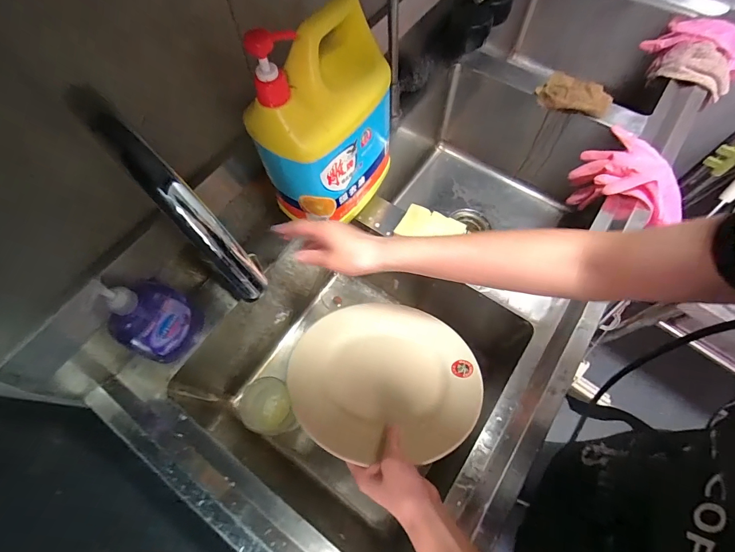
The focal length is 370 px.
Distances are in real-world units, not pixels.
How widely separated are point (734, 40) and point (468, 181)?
62.2 cm

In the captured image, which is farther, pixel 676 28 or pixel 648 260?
pixel 676 28

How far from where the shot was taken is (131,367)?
0.563 metres

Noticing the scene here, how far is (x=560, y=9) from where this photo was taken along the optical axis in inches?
42.09

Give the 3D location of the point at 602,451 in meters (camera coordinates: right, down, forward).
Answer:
(0.344, 0.257, 0.535)

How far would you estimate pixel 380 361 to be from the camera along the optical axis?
1.737 ft

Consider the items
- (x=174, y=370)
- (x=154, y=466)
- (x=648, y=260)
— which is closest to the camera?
(x=648, y=260)

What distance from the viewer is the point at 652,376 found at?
114.3 centimetres

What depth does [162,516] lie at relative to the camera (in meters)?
0.434

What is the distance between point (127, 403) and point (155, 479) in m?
0.122

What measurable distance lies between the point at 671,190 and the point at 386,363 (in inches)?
23.24

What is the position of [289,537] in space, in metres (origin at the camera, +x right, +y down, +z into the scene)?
(-0.099, 0.332, 0.465)

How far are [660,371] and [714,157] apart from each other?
2.287 ft

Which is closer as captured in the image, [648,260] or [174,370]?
[648,260]

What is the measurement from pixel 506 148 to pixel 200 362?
0.865 m

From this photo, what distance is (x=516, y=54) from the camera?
124.8 centimetres

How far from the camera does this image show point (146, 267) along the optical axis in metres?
0.499

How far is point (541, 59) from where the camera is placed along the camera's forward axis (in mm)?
1265

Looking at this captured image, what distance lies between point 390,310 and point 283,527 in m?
0.328

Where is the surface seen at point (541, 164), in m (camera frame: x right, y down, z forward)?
(0.438, -0.280, 0.922)

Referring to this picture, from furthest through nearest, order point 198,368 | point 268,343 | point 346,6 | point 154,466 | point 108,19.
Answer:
point 268,343 → point 198,368 → point 154,466 → point 346,6 → point 108,19

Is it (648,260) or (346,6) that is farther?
(346,6)

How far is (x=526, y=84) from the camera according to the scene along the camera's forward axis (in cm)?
79.9
